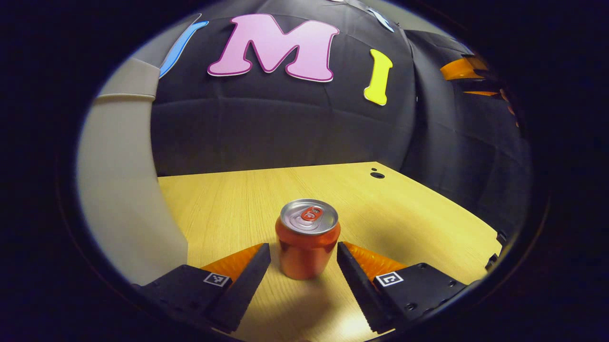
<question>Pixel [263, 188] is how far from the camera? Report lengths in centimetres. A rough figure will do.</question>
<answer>around 40 cm</answer>
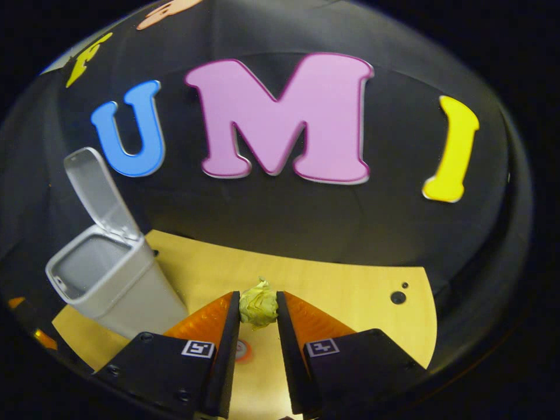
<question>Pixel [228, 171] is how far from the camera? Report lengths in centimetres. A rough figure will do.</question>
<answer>around 41 cm</answer>
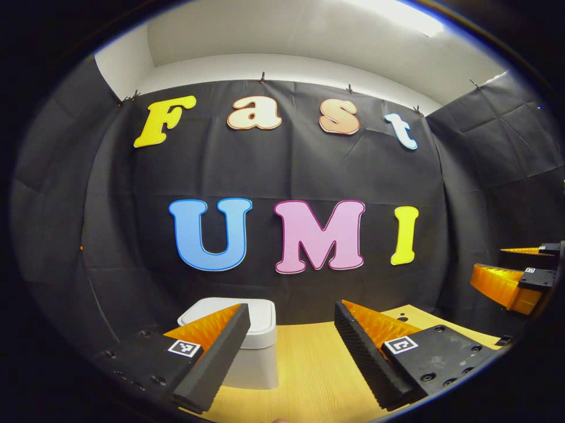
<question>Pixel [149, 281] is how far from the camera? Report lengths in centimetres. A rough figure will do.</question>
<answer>around 65 cm</answer>
